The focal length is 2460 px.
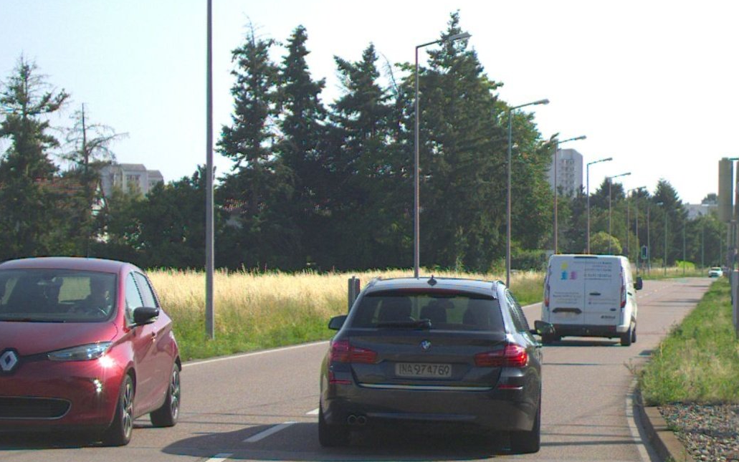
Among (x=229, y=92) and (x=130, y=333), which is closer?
(x=130, y=333)

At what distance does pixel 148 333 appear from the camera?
68.8ft

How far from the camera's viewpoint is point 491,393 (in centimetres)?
1928

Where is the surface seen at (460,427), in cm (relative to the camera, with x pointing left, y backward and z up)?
(-72, -1927, -153)

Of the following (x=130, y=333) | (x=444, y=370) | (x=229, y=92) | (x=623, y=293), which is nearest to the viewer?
(x=444, y=370)

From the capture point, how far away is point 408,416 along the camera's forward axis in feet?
63.4

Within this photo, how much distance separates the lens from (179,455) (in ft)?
63.2

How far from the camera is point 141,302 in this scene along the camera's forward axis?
22.6 metres

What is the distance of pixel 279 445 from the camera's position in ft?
68.1

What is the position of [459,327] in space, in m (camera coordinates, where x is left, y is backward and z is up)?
(-0.71, -19.37, -0.76)

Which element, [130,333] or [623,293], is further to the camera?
[623,293]

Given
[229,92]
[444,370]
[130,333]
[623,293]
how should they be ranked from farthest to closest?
[623,293], [229,92], [130,333], [444,370]

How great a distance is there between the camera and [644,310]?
52.3 meters

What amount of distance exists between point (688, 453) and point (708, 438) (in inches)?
103

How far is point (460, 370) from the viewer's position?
760 inches

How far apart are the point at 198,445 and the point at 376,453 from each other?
1495 millimetres

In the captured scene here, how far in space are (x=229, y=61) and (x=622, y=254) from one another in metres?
11.3

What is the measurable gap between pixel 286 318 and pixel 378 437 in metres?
33.8

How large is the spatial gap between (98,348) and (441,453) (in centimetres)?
298

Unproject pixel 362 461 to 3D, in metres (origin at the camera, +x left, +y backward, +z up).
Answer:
(0.06, -19.41, -1.81)

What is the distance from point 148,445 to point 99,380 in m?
0.71

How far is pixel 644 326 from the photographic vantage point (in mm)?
52340
